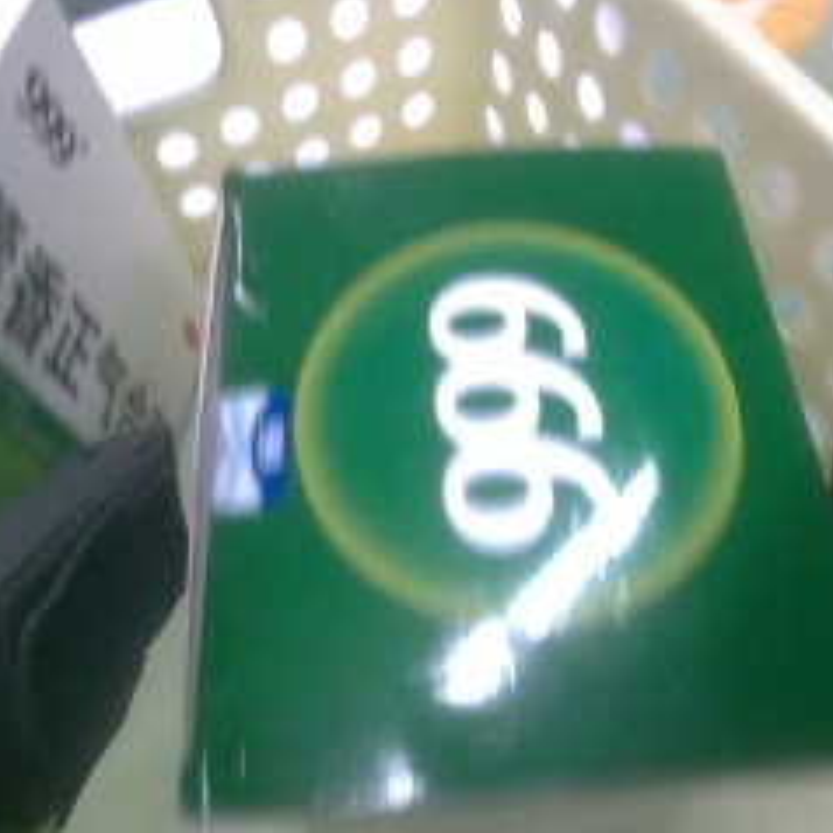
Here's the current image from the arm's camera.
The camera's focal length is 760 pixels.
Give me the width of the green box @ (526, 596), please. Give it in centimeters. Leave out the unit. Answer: 6.6
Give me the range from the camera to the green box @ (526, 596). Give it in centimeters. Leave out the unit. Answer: 7.5
